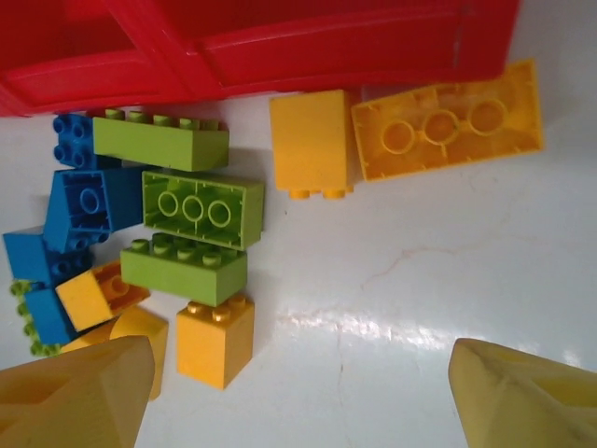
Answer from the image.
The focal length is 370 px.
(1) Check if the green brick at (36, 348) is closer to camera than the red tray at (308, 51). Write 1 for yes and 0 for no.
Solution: 0
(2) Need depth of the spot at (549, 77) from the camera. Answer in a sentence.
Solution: The spot at (549, 77) sits 13.9 cm from the camera.
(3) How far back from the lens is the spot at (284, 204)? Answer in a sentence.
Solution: The depth of the spot at (284, 204) is 19.3 cm.
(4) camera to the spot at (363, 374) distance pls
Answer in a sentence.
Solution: The spot at (363, 374) lies at roughly 19.8 cm from the camera.
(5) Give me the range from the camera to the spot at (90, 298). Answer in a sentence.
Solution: The distance from the camera to the spot at (90, 298) is 22.1 cm.
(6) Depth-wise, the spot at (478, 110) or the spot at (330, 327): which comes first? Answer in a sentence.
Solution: From the camera's viewpoint, the closer of the spot at (478, 110) and the spot at (330, 327) is the spot at (478, 110).
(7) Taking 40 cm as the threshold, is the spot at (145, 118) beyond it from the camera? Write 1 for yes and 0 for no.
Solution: 0
